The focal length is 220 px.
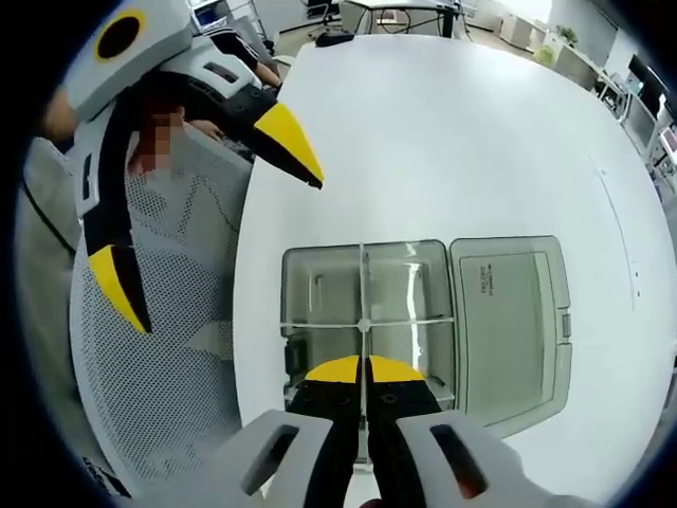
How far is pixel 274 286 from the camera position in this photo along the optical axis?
200mm

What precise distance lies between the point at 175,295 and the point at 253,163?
0.194 metres

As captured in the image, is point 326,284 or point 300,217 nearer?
point 326,284

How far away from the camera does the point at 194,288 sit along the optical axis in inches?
7.78

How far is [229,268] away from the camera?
0.236m

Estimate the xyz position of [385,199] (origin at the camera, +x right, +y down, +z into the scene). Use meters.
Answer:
(0.029, -0.057, 0.212)

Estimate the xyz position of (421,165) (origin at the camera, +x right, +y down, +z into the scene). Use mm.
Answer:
(71, -100, 220)

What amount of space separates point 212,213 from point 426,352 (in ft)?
0.870

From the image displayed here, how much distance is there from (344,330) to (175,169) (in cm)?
24.2

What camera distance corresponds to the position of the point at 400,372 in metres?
0.087

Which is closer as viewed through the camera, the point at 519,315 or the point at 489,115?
the point at 519,315

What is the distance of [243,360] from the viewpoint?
0.598 ft

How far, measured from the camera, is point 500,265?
15.2cm

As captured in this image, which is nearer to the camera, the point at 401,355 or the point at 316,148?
the point at 401,355

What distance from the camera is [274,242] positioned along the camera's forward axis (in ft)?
0.697

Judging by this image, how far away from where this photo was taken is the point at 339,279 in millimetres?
193

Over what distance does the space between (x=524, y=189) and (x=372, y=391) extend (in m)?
0.263
